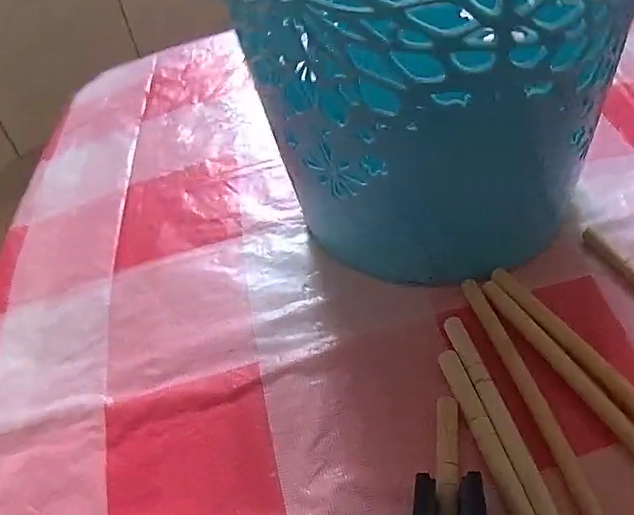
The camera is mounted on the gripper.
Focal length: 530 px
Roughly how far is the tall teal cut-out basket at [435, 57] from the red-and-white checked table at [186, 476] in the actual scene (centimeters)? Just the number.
12.4

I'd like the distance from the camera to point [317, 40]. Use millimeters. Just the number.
108

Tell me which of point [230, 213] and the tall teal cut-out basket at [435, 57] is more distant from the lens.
point [230, 213]

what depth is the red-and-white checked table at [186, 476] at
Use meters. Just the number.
0.138

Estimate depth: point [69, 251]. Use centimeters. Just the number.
21.6

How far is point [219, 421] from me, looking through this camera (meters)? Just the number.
0.148

